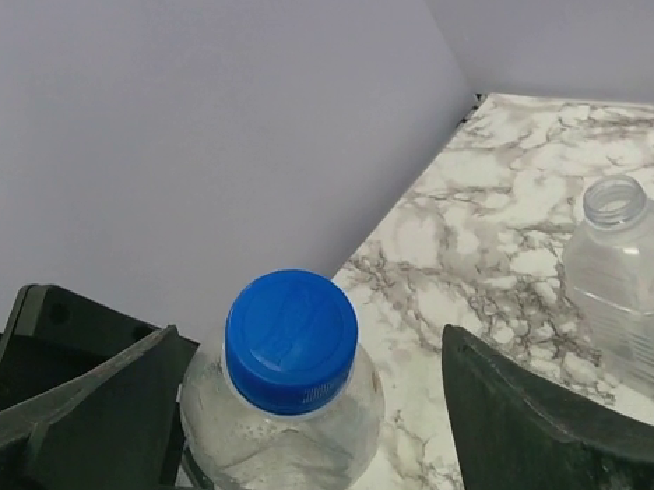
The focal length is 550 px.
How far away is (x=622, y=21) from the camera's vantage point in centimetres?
63.4

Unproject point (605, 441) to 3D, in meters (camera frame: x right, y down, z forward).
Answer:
(0.036, 0.025, 0.069)

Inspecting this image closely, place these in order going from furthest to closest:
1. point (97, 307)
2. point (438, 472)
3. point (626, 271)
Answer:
point (438, 472) → point (626, 271) → point (97, 307)

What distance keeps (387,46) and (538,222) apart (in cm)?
34.6

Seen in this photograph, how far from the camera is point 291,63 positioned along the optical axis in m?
0.74

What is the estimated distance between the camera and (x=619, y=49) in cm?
66.6

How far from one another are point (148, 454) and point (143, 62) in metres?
0.60

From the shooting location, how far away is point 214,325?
0.78 m

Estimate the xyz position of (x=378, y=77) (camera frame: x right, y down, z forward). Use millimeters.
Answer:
(76, -248, 821)

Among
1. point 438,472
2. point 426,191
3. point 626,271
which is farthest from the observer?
point 426,191

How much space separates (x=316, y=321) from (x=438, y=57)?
0.83 m

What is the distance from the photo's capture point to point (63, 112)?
1.991 ft

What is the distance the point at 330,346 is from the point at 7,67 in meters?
0.59

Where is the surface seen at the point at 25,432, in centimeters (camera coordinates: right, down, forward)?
(-4.5, 2.8, 8.0)

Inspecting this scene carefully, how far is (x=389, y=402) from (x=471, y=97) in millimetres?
556

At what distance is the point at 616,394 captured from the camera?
497 millimetres

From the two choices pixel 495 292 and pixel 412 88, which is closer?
pixel 495 292

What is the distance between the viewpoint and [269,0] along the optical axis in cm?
70.0

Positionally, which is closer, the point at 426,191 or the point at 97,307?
the point at 97,307

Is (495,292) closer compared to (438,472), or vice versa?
(438,472)

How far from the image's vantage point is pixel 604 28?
65.9cm

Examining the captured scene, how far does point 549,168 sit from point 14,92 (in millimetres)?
637

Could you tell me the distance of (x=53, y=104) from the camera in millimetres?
599
